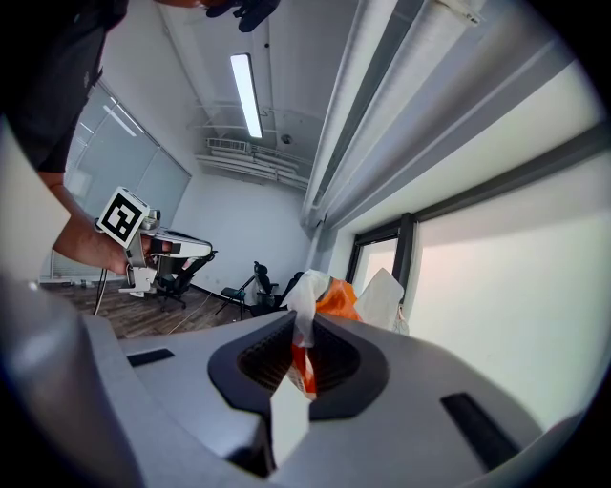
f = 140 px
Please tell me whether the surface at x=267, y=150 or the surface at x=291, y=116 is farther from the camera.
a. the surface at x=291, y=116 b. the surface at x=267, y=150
b
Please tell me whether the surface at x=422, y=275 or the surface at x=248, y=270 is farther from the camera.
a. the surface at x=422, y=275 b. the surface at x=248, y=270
b
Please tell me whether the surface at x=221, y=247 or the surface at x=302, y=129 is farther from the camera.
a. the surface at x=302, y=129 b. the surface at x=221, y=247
b
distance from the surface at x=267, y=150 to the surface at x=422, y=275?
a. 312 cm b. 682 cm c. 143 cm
a
